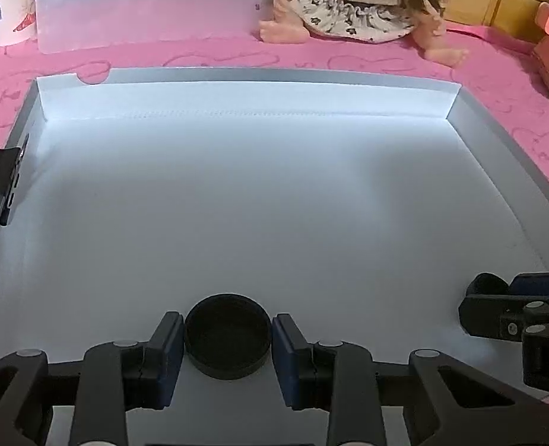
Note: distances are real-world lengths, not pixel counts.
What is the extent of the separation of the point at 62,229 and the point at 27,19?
0.264 m

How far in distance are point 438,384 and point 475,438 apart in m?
0.021

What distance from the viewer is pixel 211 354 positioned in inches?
6.29

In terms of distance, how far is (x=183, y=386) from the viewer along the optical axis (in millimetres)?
157

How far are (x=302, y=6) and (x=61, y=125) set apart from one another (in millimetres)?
271

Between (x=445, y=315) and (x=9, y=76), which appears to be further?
(x=9, y=76)

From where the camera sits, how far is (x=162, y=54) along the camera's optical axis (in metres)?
0.340

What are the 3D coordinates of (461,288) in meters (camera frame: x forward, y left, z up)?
(0.212, -0.096, -0.033)

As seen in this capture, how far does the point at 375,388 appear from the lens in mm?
82

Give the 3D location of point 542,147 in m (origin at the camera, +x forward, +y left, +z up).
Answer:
(0.340, -0.240, 0.065)

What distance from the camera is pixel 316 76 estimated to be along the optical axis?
0.279 metres

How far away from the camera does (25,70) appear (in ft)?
0.993

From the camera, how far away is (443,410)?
7.1cm

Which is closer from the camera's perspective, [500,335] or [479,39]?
[500,335]

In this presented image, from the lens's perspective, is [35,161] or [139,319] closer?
[139,319]

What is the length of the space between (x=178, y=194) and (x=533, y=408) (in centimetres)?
19.0

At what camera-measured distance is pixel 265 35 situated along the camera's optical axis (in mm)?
376

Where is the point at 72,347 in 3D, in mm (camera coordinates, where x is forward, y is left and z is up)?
(157, 79, -50)

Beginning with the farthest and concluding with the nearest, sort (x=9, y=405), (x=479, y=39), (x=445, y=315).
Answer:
(x=479, y=39) → (x=445, y=315) → (x=9, y=405)

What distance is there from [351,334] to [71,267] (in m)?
0.126

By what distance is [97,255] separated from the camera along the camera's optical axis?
18.8 cm

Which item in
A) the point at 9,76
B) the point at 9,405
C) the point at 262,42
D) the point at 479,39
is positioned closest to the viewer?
the point at 9,405

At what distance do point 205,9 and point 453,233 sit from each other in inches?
11.65
